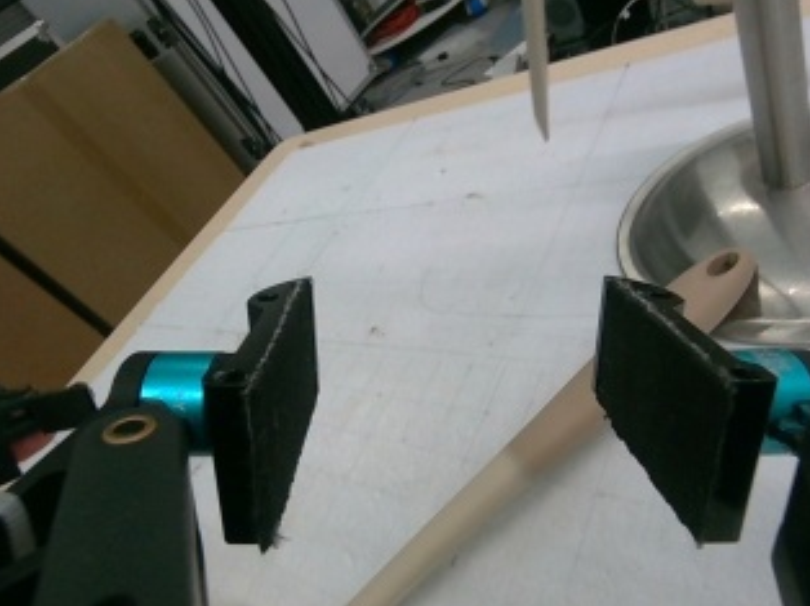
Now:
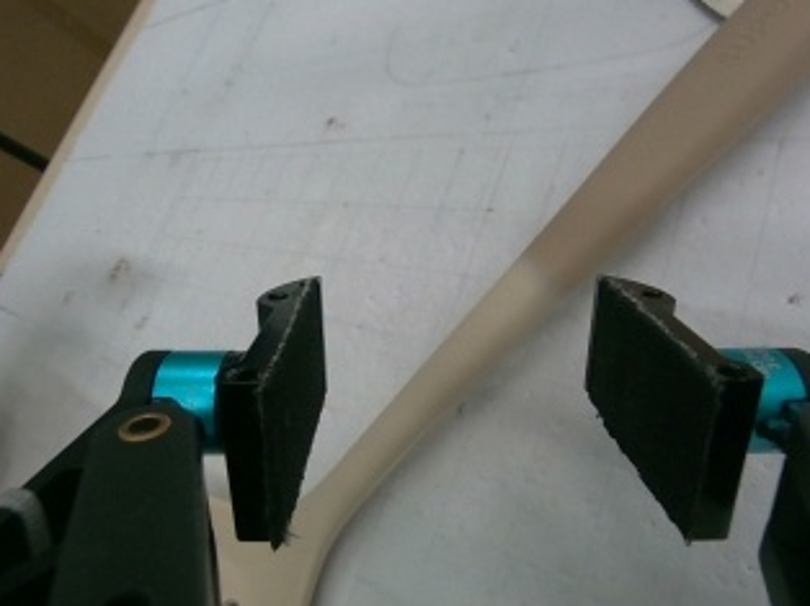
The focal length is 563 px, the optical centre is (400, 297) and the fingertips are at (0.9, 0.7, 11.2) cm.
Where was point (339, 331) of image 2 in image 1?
[365, 494]
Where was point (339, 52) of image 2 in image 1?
[385, 278]
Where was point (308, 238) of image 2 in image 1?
[346, 417]
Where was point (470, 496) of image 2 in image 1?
out of view
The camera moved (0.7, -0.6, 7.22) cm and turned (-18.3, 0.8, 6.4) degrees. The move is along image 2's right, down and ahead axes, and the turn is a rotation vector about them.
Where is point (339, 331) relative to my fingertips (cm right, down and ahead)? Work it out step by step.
Match in image 1: (365, 494)
Lens distortion: small
With the camera's turn undone = (365, 494) rotated by (18.3, -0.8, -6.4) degrees = (370, 310)
Disparity in x = 370 - 339 = 31 px
Pixels from centre = 370 - 400 = -30 px
Depth = (focal length · move right - pixels from centre · move ahead) / disparity = (563 · 0.7 - (-30) · 7.22) / 31 = (394.1 - (-216.6)) / 31 = 610.7 / 31 = 19.7 cm
Right of the camera = (x - centre x) · depth / focal length = (339 - 400) · 19.7 / 563 = -2.1 cm
Down from the camera = (y - centre y) · depth / focal length = (331 - 297) · 19.7 / 563 = 1.2 cm
From the fingertips = (right, down, depth) - fingertips = (-2.1, 1.2, 19.7) - (0.9, 0.7, 11.2) = (-3.0, 0.5, 8.5) cm
Between the fingers? no
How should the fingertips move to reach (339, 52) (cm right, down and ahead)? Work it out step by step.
Match in image 1: (385, 278)
Lens distortion: small
With the camera's turn undone = (385, 278) rotated by (18.3, -0.8, -6.4) degrees = (363, 92)
Disparity in y = 92 - 52 = 40 px
Pixels from centre = 92 - 297 = -205 px
Depth = (focal length · move down - pixels from centre · move ahead) / disparity = (563 · (-0.6) - (-205) · 7.22) / 40 = (-337.8 - (-1480.1)) / 40 = 1142.3 / 40 = 28.6 cm
Right of the camera = (x - centre x) · depth / focal length = (339 - 400) · 28.6 / 563 = -3.1 cm
Down from the camera = (y - centre y) · depth / focal length = (52 - 297) · 28.6 / 563 = -12.4 cm
From the fingertips = (right, down, depth) - fingertips = (-3.1, -12.4, 28.6) - (0.9, 0.7, 11.2) = (-4.0, -13.1, 17.4) cm
Between the fingers? no
